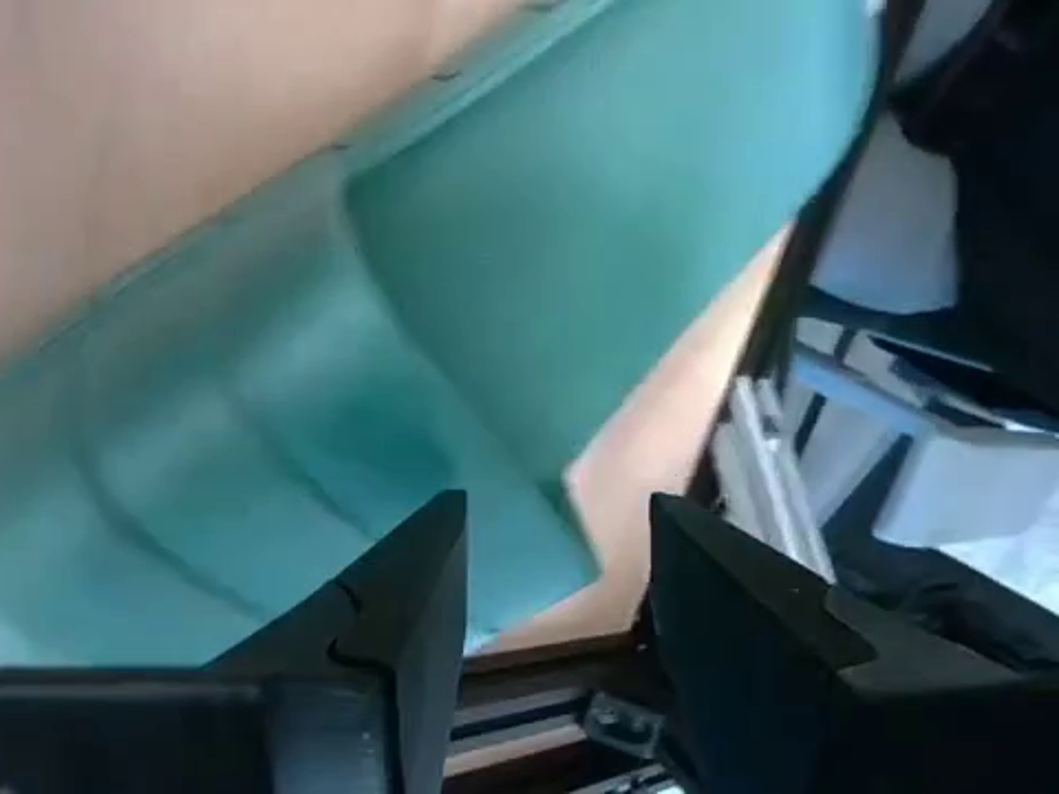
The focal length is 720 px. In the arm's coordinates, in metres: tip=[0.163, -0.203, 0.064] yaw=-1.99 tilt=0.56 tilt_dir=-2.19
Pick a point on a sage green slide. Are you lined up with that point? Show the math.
Sage green slide: pixel (378, 345)
Spot straight below the gripper: (492, 460)
Gap right in the image ≈ -0.016 m
Gap up in the image ≈ 0.022 m
Image right, in the arm's axes = (cos(yaw), sin(yaw)) = (cos(-1.99), sin(-1.99)) = (-0.407, -0.913)
Image up, in the arm's axes = (-sin(yaw), cos(yaw)) = (0.913, -0.407)
Move = gap right * image right + gap up * image up = -0.016 * (-0.407, -0.913) + 0.022 * (0.913, -0.407) = (0.027, 0.006) m
New position = tip + move = (0.163, -0.203) + (0.027, 0.006) = (0.190, -0.197) m
Length of the move = sqrt(0.027^2 + 0.006^2) = 0.028 m
Lined up (within 0.02 m)? 0.028 >= 0.02, so no
